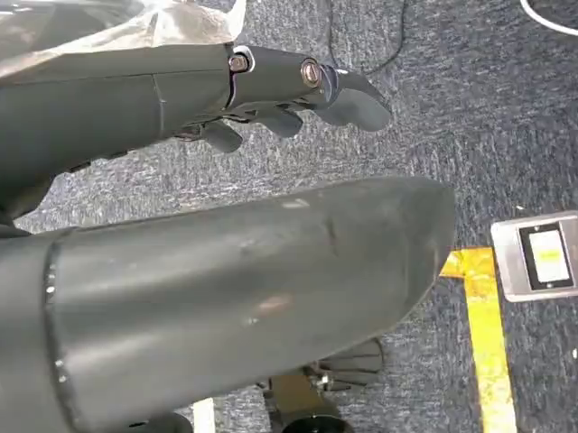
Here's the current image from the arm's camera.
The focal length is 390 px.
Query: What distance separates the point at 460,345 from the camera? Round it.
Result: It's 0.56m away.
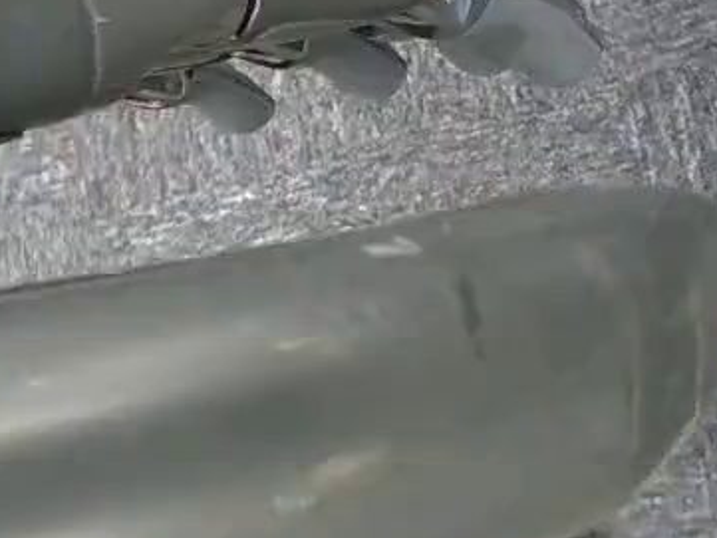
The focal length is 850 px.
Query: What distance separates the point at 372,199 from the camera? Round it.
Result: It's 0.67m away.
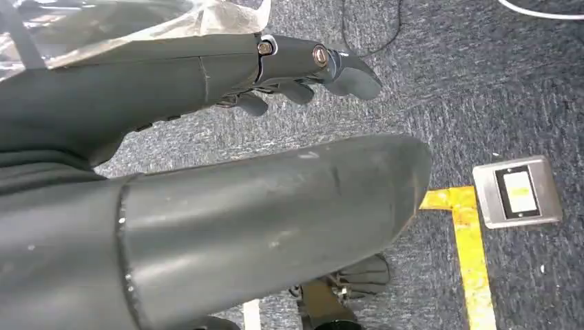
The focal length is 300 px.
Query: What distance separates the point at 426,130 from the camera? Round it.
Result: It's 0.57m away.
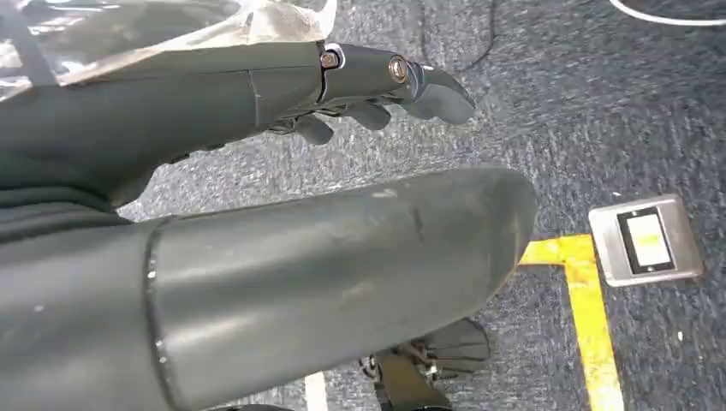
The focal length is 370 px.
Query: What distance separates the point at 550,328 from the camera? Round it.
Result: It's 0.54m away.
